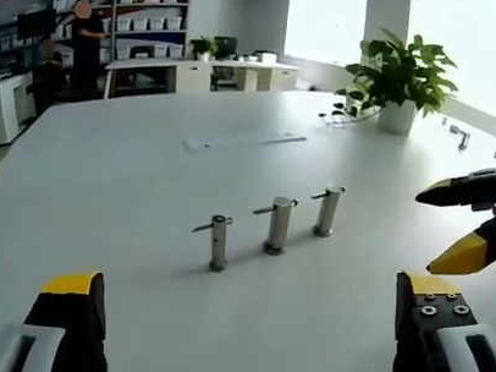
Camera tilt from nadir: 60°
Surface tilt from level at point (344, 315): 0°
